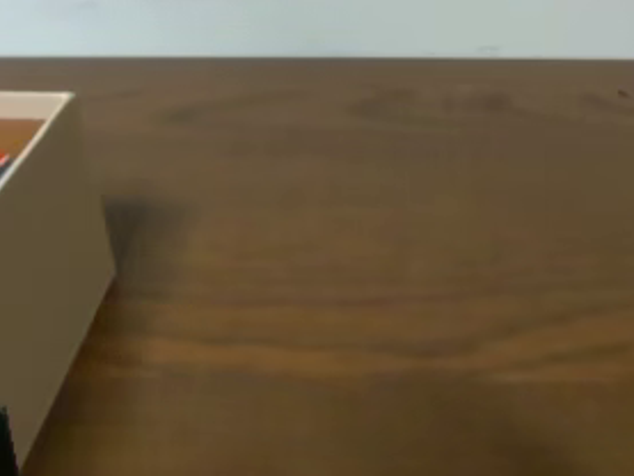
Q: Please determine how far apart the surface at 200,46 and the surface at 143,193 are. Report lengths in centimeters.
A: About 20.6 centimeters.
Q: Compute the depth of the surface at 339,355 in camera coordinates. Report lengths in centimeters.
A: About 33.9 centimeters.
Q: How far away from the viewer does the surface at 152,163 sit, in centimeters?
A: About 47.8 centimeters.
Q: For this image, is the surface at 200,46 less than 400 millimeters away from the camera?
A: Nope.
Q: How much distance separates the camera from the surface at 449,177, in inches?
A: About 17.9 inches.
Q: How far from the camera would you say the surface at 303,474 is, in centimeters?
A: About 29.0 centimeters.
